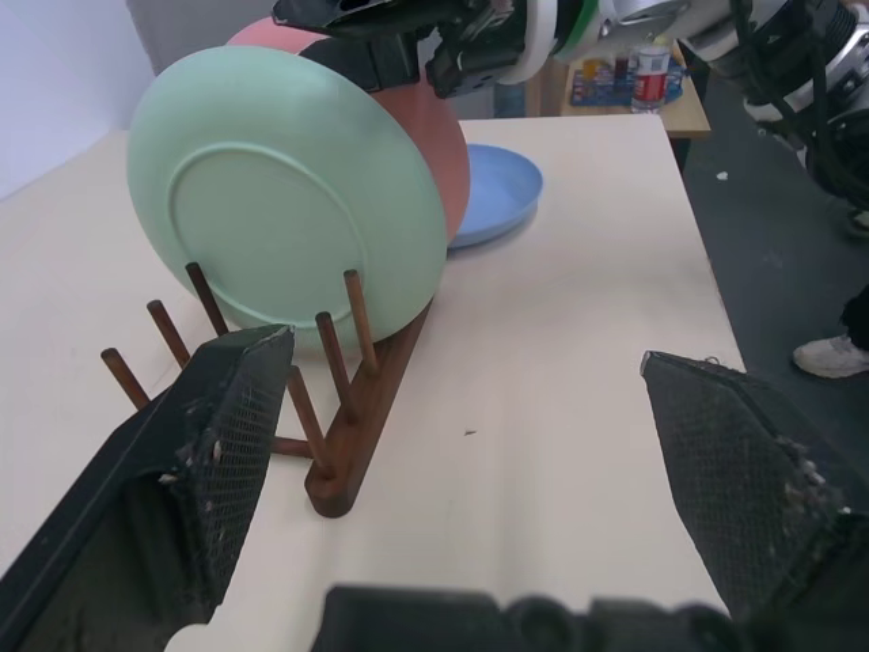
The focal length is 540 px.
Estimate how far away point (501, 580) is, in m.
0.229
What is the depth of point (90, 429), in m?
0.315
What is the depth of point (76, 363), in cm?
36.6
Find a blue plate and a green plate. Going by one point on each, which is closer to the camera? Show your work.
Blue plate: at (505, 179), depth ~ 50.8 cm
Green plate: at (273, 175), depth ~ 24.0 cm
Compare the depths: 24.0 < 50.8
Closer to the camera: green plate
